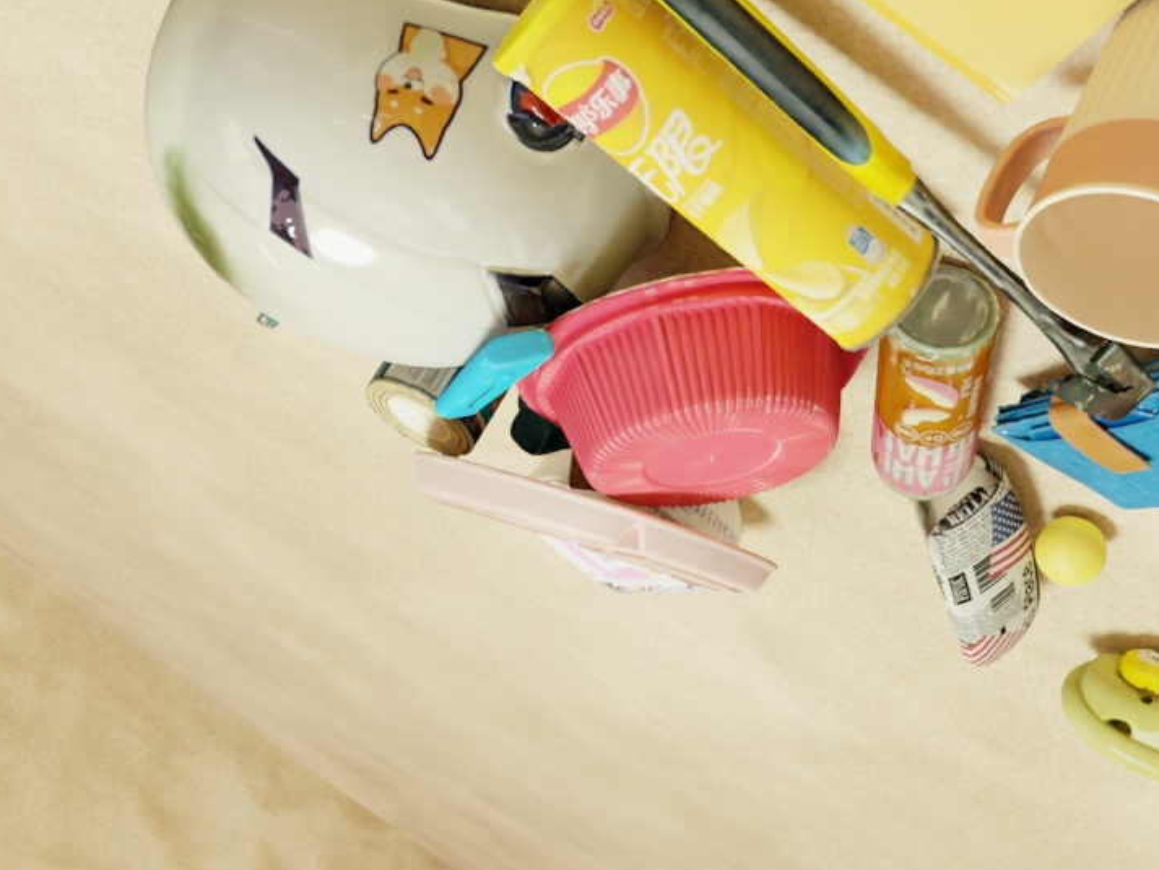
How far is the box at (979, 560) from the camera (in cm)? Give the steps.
Endpoints: (982, 455), (983, 665)
Physical size ≈ 12.4 cm
Apparent size = √((983 - 982)² + (665 - 455)²) = 210 px
Focal length ≈ 1490 px
Distance from the camera = focal length · physical size / apparent size = 1490 · 12.4 / 210 = 88.0 cm
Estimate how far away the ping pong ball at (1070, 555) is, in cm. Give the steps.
Endpoints: (1033, 550), (1107, 550)
Physical size ≈ 4.3 cm
Apparent size = 1107 - 1033 = 74 px
Distance from the camera = focal length · physical size / apparent size = 1490 · 4.3 / 74 = 86.6 cm
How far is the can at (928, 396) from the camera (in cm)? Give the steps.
Endpoints: (954, 264), (909, 498)
Physical size ≈ 12.3 cm
Apparent size = √((954 - 909)² + (498 - 264)²) = 238 px
Distance from the camera = focal length · physical size / apparent size = 1490 · 12.3 / 238 = 77.0 cm
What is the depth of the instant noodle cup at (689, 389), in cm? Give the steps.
Endpoints: (515, 387), (845, 387)
Physical size ≈ 17.4 cm
Apparent size = 845 - 515 = 330 px
Distance from the camera = focal length · physical size / apparent size = 1490 · 17.4 / 330 = 78.6 cm
